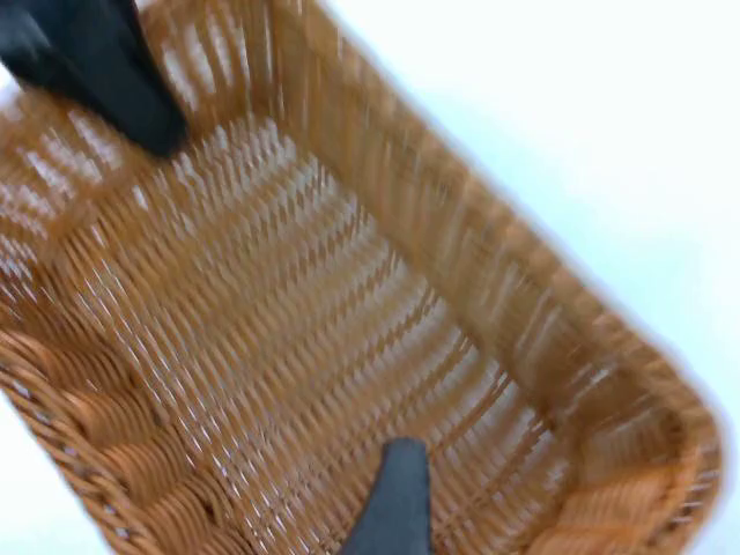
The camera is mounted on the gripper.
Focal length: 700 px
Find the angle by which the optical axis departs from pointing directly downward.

about 21 degrees

